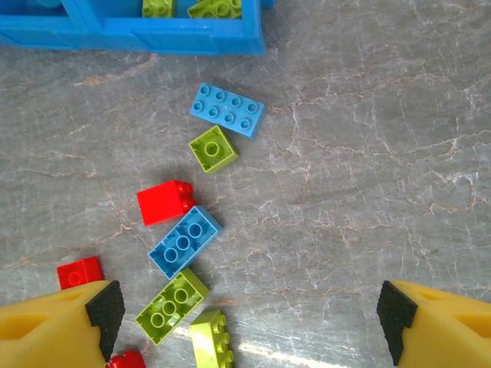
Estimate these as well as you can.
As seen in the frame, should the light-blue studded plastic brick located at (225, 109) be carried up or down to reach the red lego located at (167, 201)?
Down.

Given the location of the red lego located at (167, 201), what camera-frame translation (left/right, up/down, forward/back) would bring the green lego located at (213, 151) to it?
4 centimeters to the left; 5 centimeters down; 1 centimeter back.

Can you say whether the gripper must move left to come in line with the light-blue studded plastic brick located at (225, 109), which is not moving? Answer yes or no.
Yes.

